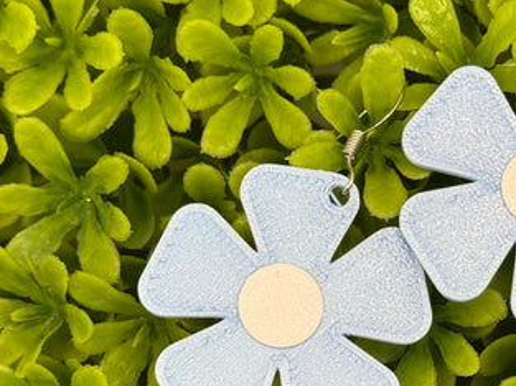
Guess how far the beige circle center at (281, 305) is from the lens.
[A] 24.9 cm
[B] 43.9 cm
A

Guess how far the flower petal at (465, 127) is from the lens.
[A] 67.9 cm
[B] 25.0 cm
[C] 41.2 cm
B

Guess how far the spot at (376, 282) is from the lens.
[A] 24.9 cm
[B] 6.2 cm
[C] 3.1 cm
[D] 12.4 cm
A

Guess how far the spot at (297, 273) is from the lens.
[A] 25.0 cm
[B] 54.1 cm
[C] 117.1 cm
[D] 11.6 cm
A

Guess how far the spot at (399, 294) is from the lens.
[A] 14.6 cm
[B] 24.8 cm
[C] 8.6 cm
B

Guess how far the spot at (211, 380) is from the lens.
[A] 12.9 cm
[B] 46.6 cm
[C] 24.5 cm
C

